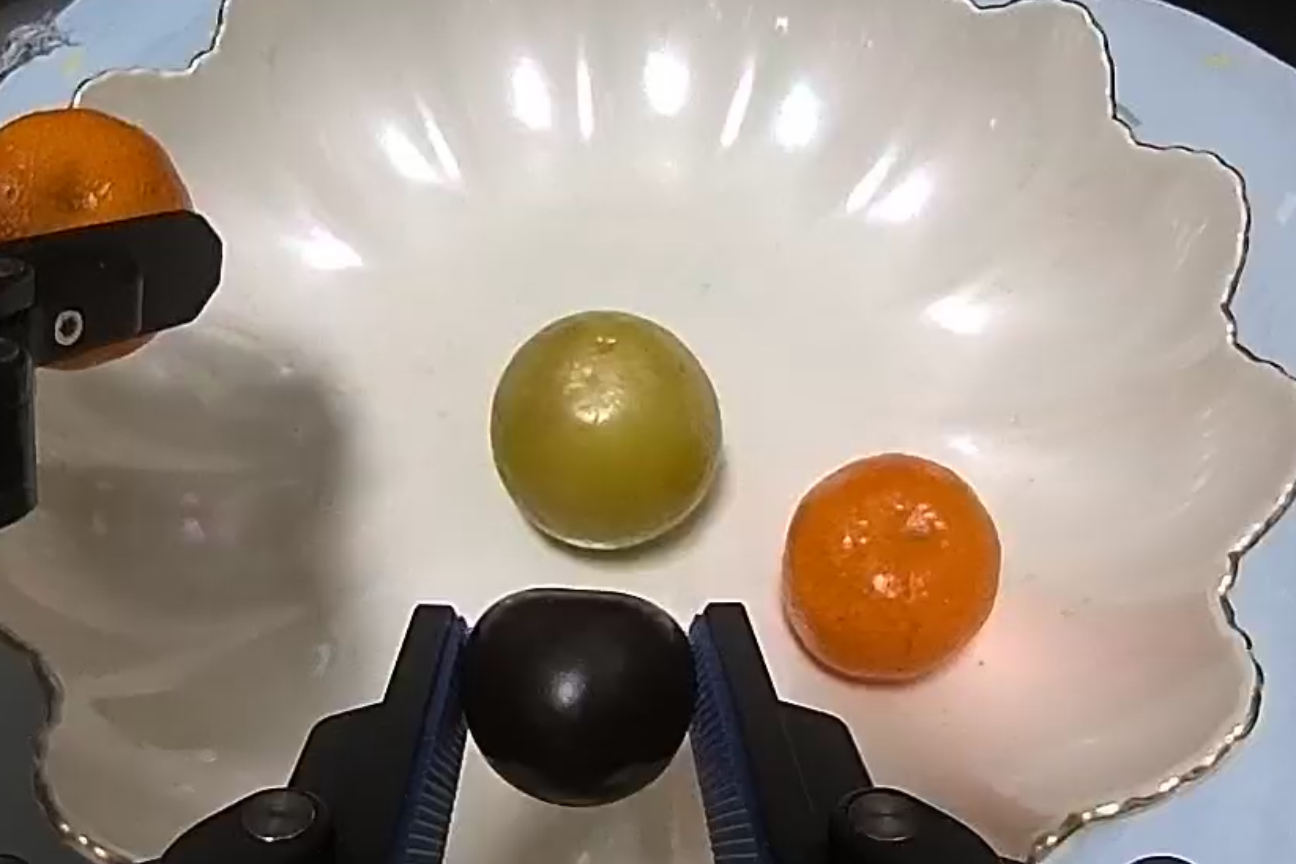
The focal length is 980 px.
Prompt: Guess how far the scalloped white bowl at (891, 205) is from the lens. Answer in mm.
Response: About 249 millimeters from the camera.

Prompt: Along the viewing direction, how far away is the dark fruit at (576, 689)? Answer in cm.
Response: Maybe 11 centimeters.

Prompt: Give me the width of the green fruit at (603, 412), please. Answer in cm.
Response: Best guess: 5 centimeters.

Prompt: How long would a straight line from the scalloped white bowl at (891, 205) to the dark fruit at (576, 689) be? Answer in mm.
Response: Just about 185 millimeters.

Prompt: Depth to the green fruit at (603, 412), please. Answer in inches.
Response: Roughly 7 inches from the viewpoint.

